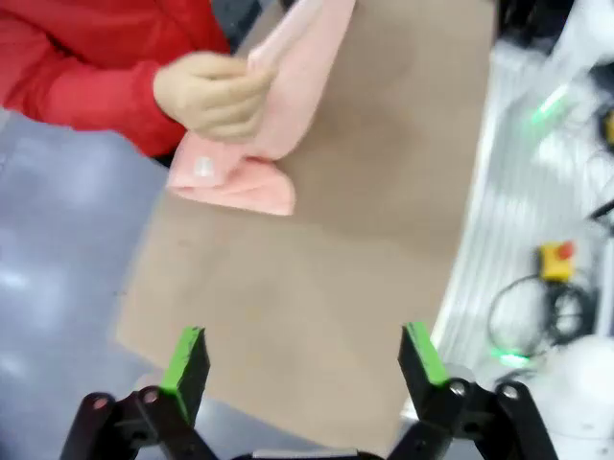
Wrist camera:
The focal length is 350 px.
Determine whether point (x=452, y=33) or point (x=367, y=267) is closer to the camera.

point (x=367, y=267)

From the camera, how far is point (x=233, y=247) (inches)? Just the number.

26.0

Point (x=348, y=116): how much farther than point (x=87, y=57) (inches)? Just the number.

8.2

I need to know: is point (x=18, y=326) nearer the camera than point (x=549, y=93) is? Return a boolean.

False

